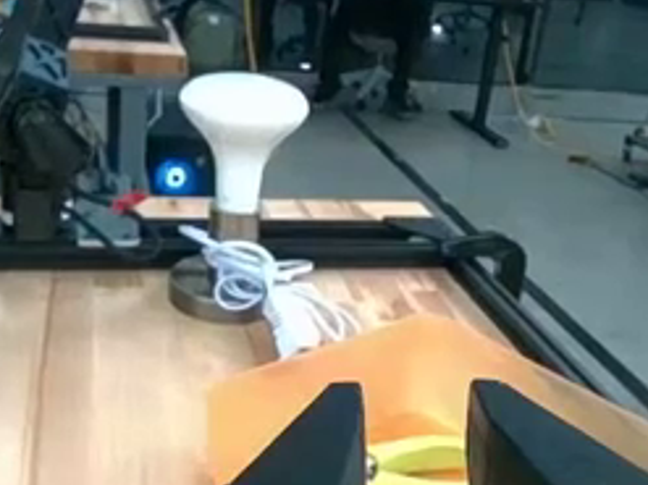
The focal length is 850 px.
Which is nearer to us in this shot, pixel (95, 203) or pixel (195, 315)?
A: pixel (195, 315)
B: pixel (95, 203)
A
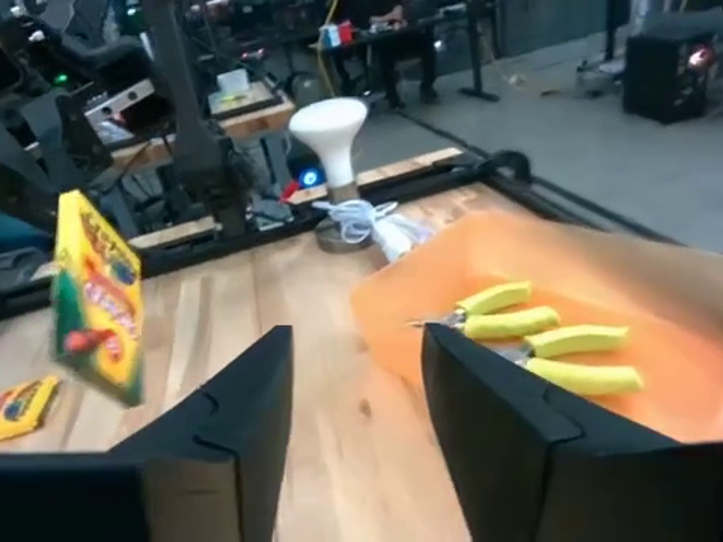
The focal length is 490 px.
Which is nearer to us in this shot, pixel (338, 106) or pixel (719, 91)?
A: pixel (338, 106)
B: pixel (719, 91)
A
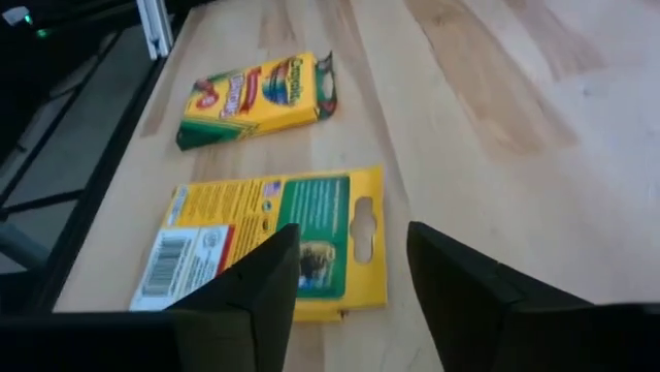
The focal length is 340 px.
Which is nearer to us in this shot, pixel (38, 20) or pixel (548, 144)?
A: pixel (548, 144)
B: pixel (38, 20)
A
